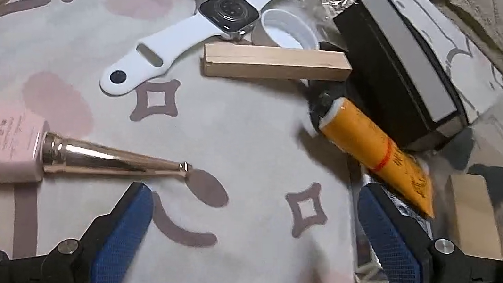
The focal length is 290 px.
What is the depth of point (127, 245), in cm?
8.3
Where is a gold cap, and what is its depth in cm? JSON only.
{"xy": [105, 158], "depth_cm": 10.8}
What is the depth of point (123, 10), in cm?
16.6
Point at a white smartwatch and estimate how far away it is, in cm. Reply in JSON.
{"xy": [221, 19], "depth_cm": 19.4}
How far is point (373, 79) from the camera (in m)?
0.18
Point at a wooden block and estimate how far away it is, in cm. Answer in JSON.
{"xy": [273, 62], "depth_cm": 17.4}
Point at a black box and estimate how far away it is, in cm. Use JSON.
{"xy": [401, 66], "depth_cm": 17.0}
